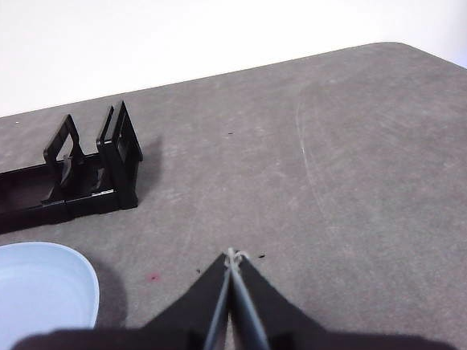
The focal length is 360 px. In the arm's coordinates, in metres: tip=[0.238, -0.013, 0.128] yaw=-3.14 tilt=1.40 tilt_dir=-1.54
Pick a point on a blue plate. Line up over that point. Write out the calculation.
Blue plate: at (27, 293)
Spot straight below the gripper: below the image
Offset right in the image ≈ -0.190 m
Offset up in the image ≈ 0.124 m
Image right, in the arm's axes = (cos(yaw), sin(yaw)) = (cos(-3.14), sin(-3.14)) = (-1.000, -0.002)
Image up, in the arm's axes = (-sin(yaw), cos(yaw)) = (0.002, -1.000)
Move = offset right × image right + offset up × image up = -0.190 × (-1.000, -0.002) + 0.124 × (0.002, -1.000) = (0.190, -0.124) m
Target = tip + move = (0.238, -0.013) + (0.190, -0.124) = (0.428, -0.137) m
Length of the move = √(0.190² + (-0.124)²) = 0.227 m
Lined up already (within 0.02 m)? 0.227 ≥ 0.02, so no
